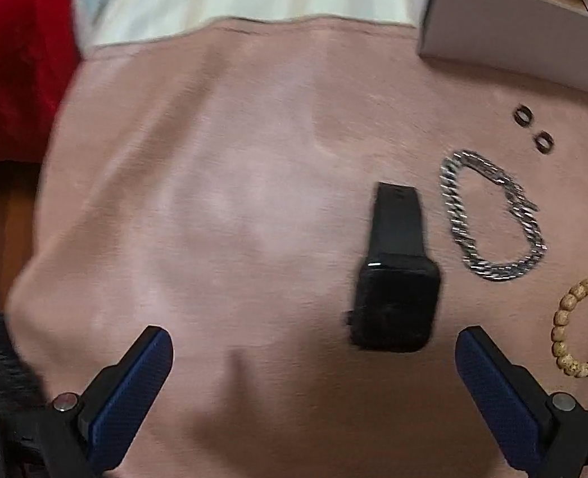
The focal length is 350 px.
(1) which one is more distant pixel (20, 234) or the black smartwatch @ (394, 289)
Solution: Pixel (20, 234)
(2) What's the depth to the pink cloth @ (226, 195)? (in inches)
Solution: Approx. 7.1 inches
(3) Judge whether the open white cardboard box @ (534, 32) lies more than 3 inches away from the camera.
Solution: Yep
